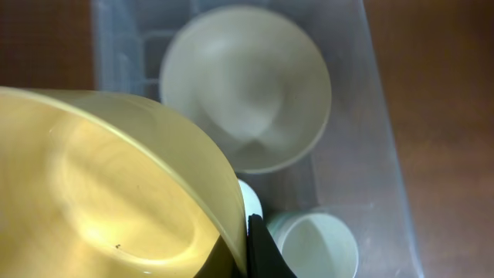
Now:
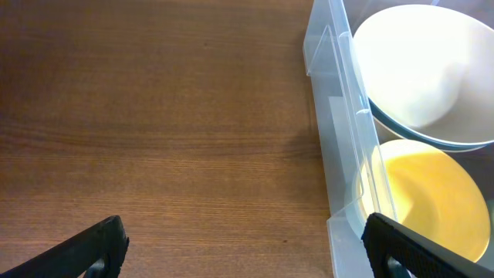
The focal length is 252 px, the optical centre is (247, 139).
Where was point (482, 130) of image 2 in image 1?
[286, 147]
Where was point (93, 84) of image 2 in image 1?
out of view
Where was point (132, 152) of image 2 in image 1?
out of view
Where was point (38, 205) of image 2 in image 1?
out of view
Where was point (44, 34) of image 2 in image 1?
out of view
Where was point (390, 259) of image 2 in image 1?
on the gripper
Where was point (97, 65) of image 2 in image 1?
out of view
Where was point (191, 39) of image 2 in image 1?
out of view
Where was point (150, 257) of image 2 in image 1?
out of view
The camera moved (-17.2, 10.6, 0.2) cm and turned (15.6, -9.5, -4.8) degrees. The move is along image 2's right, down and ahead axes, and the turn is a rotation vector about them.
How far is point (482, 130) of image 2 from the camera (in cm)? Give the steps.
Same point in image 1: (286, 147)
Lens distortion: small
With the camera's turn undone = (286, 147) rotated by (-15.6, 9.5, 4.8) degrees = (330, 226)
Parallax in x = 330 - 482 = -152 px
Pixels from centre = 330 - 247 = 83 px
Depth = (focal length · move right - pixels from centre · move ahead) / parallax = (252 · (-17.2) - 83 · 0.2) / (-152) = (-4334.4 - 16.6) / (-152) = -4351 / (-152) = 28.6 cm
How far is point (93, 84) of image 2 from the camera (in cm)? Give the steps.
Same point in image 1: out of view, so can't triangulate
Depth by eye ≈ 33.6 cm
